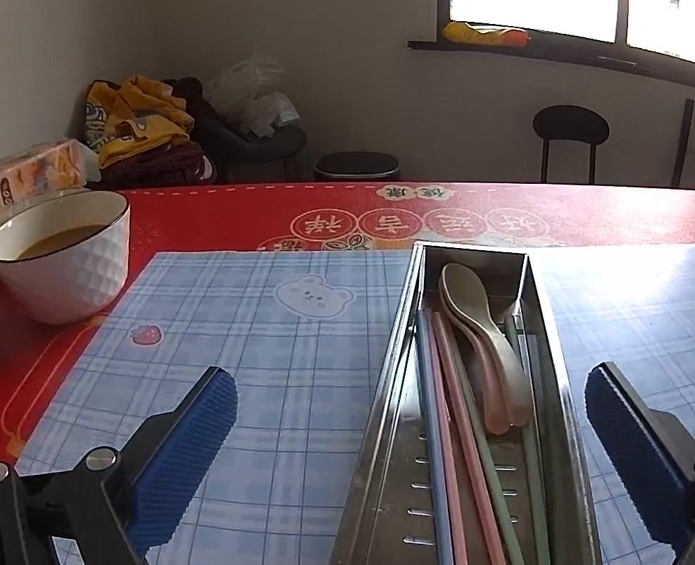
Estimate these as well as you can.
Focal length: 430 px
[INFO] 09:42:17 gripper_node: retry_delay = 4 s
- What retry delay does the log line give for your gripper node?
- 4 s
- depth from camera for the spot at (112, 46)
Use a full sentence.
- The estimated depth of the spot at (112, 46) from the camera is 0.858m.
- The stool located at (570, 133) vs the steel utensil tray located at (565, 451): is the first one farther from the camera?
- Yes
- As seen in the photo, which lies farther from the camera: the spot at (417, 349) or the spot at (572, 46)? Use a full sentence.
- Of the spot at (417, 349) and the spot at (572, 46), the more distant from the viewpoint is the spot at (572, 46).
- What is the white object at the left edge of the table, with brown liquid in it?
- A bowl.
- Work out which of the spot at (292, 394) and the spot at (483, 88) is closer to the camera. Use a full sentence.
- Checking the spot at (292, 394) against the spot at (483, 88), the one with less depth is the spot at (292, 394).
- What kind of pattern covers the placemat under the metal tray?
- It has a blue and white plaid pattern.
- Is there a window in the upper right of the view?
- Yes, there is.
